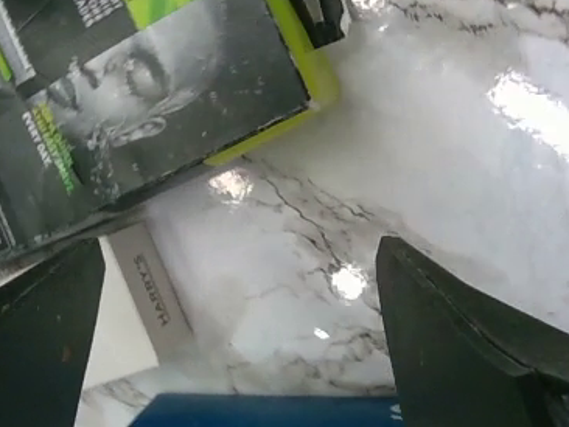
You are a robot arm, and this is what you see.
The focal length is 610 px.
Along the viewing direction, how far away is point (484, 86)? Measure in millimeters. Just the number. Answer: 227
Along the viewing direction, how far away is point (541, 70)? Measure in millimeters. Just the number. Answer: 221
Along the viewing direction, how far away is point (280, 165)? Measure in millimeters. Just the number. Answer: 251
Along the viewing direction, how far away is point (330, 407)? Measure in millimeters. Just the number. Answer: 251
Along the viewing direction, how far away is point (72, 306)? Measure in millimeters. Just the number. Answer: 125
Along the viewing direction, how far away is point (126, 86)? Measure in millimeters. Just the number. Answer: 202
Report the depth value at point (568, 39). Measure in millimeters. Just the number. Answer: 217
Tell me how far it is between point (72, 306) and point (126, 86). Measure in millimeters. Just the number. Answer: 99
